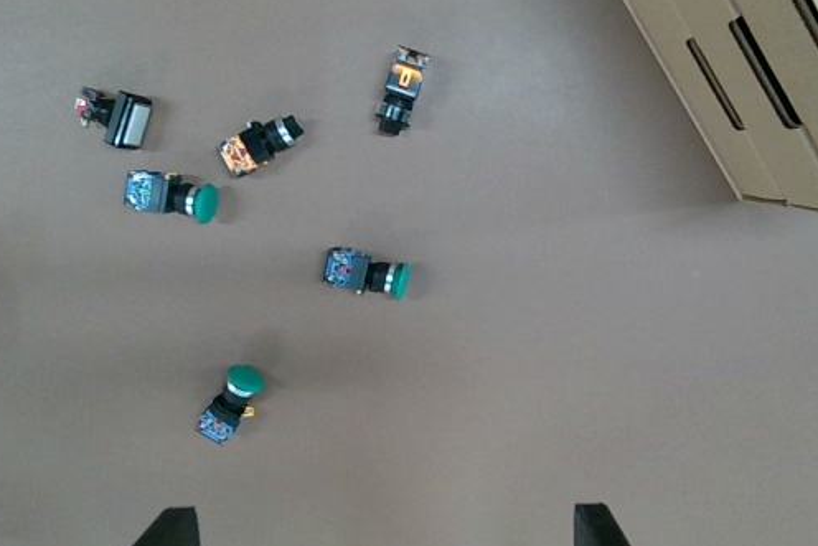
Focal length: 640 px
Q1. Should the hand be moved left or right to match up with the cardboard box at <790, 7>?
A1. It's right for the cardboard box at <790, 7>.

